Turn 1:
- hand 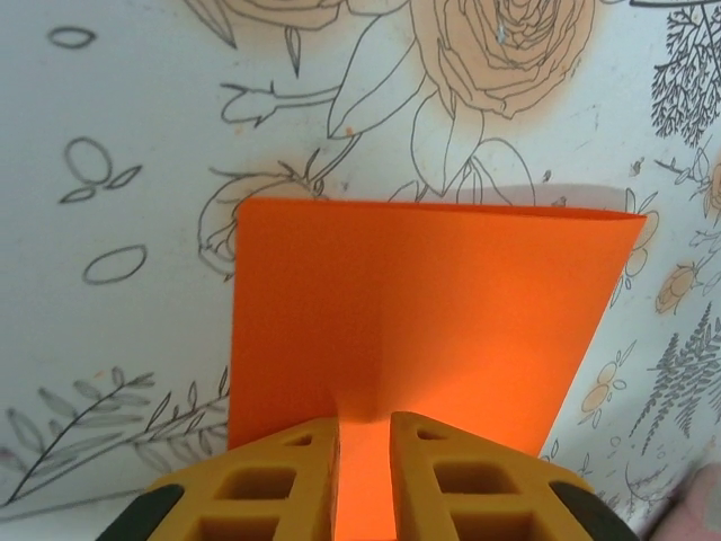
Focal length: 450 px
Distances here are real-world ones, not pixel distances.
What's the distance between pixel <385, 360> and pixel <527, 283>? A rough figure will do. The distance is about 0.04 meters.
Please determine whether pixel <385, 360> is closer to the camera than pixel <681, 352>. Yes.
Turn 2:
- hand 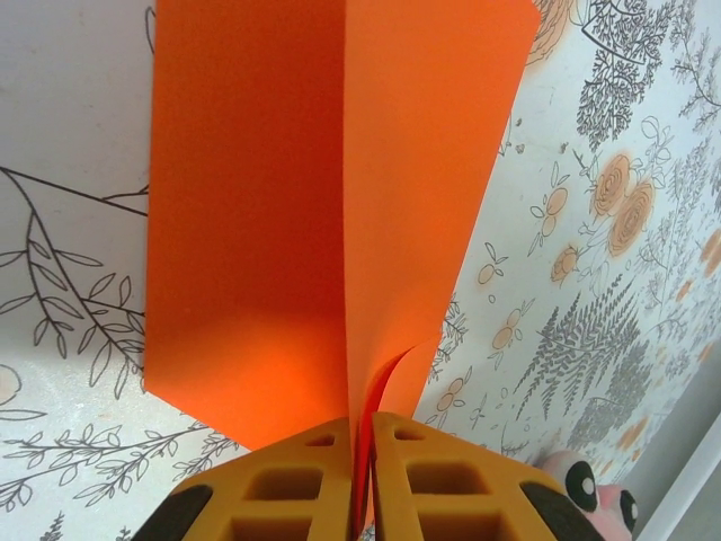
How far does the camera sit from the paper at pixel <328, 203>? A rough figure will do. 0.09 meters, roughly.
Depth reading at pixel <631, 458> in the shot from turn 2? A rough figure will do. 0.53 meters.
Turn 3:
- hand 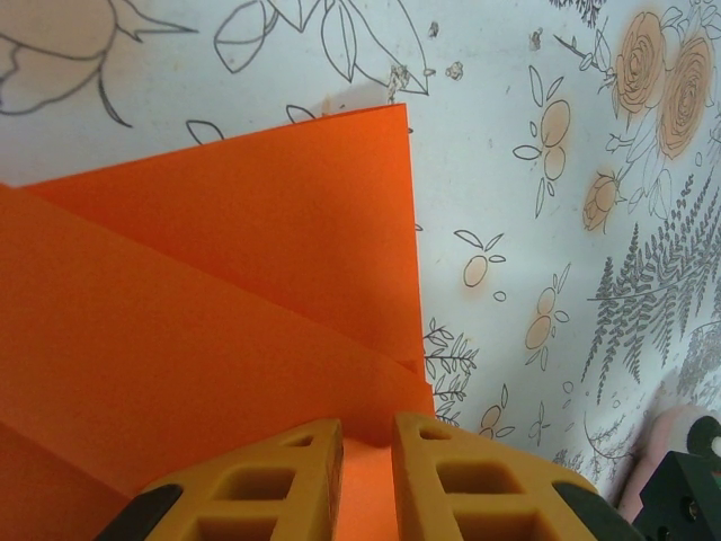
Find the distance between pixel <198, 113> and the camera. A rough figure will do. Roughly 0.06 meters from the viewpoint.
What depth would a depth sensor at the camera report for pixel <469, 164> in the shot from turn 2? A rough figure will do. That's 0.12 meters.
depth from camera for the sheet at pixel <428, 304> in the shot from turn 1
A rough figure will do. Maybe 0.09 meters.
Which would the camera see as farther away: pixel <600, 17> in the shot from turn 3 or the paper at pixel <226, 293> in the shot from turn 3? Pixel <600, 17> in the shot from turn 3 sits farther back.
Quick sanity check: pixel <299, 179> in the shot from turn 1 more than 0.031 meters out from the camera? Yes.
